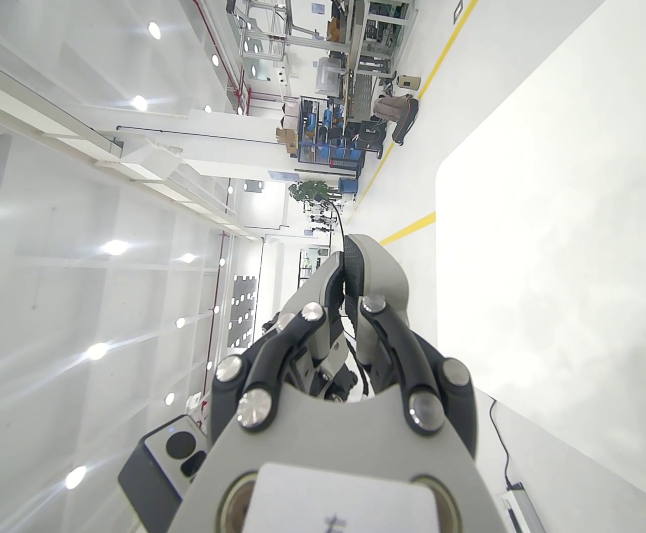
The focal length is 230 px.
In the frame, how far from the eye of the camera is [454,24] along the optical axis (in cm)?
192.8

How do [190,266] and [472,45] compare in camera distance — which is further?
[190,266]

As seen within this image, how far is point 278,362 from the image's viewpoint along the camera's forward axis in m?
0.069

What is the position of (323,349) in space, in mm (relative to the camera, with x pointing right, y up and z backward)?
(-8, -40, -90)

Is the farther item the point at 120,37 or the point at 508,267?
the point at 120,37

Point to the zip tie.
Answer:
[337,214]

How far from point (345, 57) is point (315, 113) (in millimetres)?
1147

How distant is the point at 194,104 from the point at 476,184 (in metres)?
6.722

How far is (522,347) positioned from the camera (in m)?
0.382

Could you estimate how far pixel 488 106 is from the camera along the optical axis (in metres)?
1.462

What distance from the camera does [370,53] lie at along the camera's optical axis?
377.4 cm

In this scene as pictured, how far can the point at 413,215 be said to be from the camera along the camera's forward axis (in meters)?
2.464

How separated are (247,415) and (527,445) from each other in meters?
1.583

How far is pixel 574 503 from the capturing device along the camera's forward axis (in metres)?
0.835

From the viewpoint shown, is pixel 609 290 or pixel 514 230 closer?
pixel 609 290

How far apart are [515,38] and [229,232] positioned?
8707mm

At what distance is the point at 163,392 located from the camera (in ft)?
17.525

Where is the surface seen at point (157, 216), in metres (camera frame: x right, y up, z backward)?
(-4.334, 0.759, -5.273)
